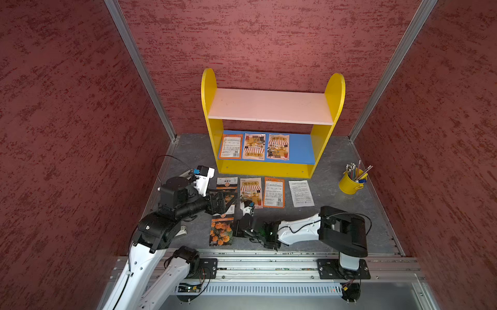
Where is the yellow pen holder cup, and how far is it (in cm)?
(349, 187), 91.1 cm
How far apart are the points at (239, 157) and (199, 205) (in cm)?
42.0
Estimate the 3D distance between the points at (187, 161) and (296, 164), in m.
0.64
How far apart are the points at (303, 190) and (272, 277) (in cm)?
42.6
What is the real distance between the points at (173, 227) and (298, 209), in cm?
63.0
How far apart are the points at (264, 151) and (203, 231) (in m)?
0.48
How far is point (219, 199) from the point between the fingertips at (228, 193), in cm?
8.4
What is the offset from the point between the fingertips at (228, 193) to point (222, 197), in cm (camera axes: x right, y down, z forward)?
-0.5, -1.1, -10.0
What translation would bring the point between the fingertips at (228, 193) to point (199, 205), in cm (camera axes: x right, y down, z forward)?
-7.0, 1.2, -10.4
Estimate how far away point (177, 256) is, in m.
0.65
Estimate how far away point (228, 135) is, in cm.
102.9
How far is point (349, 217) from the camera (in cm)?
49.8
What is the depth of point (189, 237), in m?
0.83
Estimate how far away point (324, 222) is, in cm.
51.2
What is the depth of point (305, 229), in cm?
52.8
